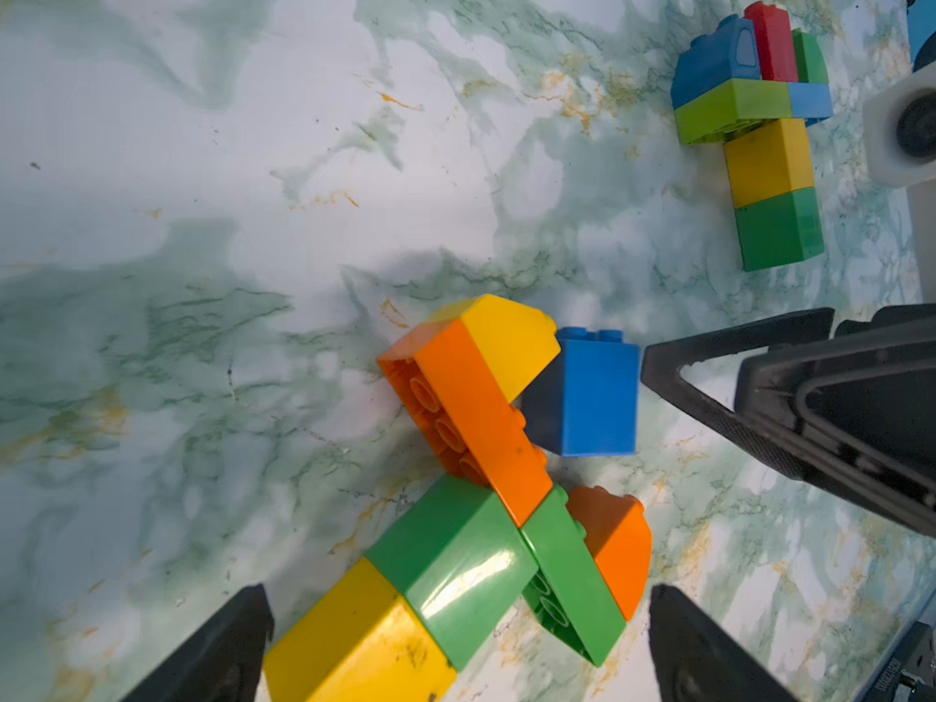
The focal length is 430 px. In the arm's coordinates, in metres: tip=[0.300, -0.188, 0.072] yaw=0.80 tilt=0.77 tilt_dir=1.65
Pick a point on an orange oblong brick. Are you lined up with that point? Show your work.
Orange oblong brick: at (436, 370)
Where the gripper would land if it went straight down: (355, 539)
Gap right in the picture ≈ 0.013 m
Gap up in the picture ≈ 0.052 m
Picture right, in the arm's axes = (cos(yaw), sin(yaw)) = (cos(0.80), sin(0.80)) = (0.697, 0.717)
Picture up, in the arm's axes = (-sin(yaw), cos(yaw)) = (-0.717, 0.697)
Move = gap right · picture right + gap up · picture up = 0.013 · (0.697, 0.717) + 0.052 · (-0.717, 0.697) = (-0.028, 0.046) m
Goal = tip + move = (0.300, -0.188) + (-0.028, 0.046) = (0.272, -0.142) m
Distance to move = √((-0.028)² + 0.046²) = 0.054 m
Lined up (within 0.02 m)? 0.054 ≥ 0.02, so no
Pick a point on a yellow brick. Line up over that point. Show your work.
Yellow brick: at (359, 671)
Where the gripper would land if it went straight down: (355, 539)
Gap right in the picture ≈ -0.008 m
Gap up in the picture ≈ -0.025 m
Picture right, in the arm's axes = (cos(yaw), sin(yaw)) = (cos(0.80), sin(0.80)) = (0.697, 0.717)
Picture up, in the arm's axes = (-sin(yaw), cos(yaw)) = (-0.717, 0.697)
Move = gap right · picture right + gap up · picture up = -0.008 · (0.697, 0.717) + (-0.025) · (-0.717, 0.697) = (0.012, -0.023) m
Goal = tip + move = (0.300, -0.188) + (0.012, -0.023) = (0.312, -0.211) m
Distance to move = √(0.012² + (-0.023)²) = 0.026 m
Already lined up (within 0.02 m)? 0.026 ≥ 0.02, so no
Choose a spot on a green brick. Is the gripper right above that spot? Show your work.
Green brick: at (781, 222)
Where the gripper would land if it went straight down: (355, 539)
Gap right in the picture ≈ 0.247 m
Gap up in the picture ≈ 0.140 m
Picture right, in the arm's axes = (cos(yaw), sin(yaw)) = (cos(0.80), sin(0.80)) = (0.697, 0.717)
Picture up, in the arm's axes = (-sin(yaw), cos(yaw)) = (-0.717, 0.697)
Move = gap right · picture right + gap up · picture up = 0.247 · (0.697, 0.717) + 0.140 · (-0.717, 0.697) = (0.072, 0.275) m
Goal = tip + move = (0.300, -0.188) + (0.072, 0.275) = (0.372, 0.087) m
Distance to move = √(0.072² + 0.275²) = 0.284 m
Lined up (within 0.02 m)? 0.284 ≥ 0.02, so no
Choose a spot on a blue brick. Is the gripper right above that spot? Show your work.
Blue brick: at (578, 405)
Where the gripper would land if it went straight down: (355, 539)
Gap right in the picture ≈ 0.069 m
Gap up in the picture ≈ 0.041 m
Picture right, in the arm's axes = (cos(yaw), sin(yaw)) = (cos(0.80), sin(0.80)) = (0.697, 0.717)
Picture up, in the arm's axes = (-sin(yaw), cos(yaw)) = (-0.717, 0.697)
Move = gap right · picture right + gap up · picture up = 0.069 · (0.697, 0.717) + 0.041 · (-0.717, 0.697) = (0.019, 0.078) m
Goal = tip + move = (0.300, -0.188) + (0.019, 0.078) = (0.319, -0.110) m
Distance to move = √(0.019² + 0.078²) = 0.080 m
Lined up (within 0.02 m)? 0.080 ≥ 0.02, so no
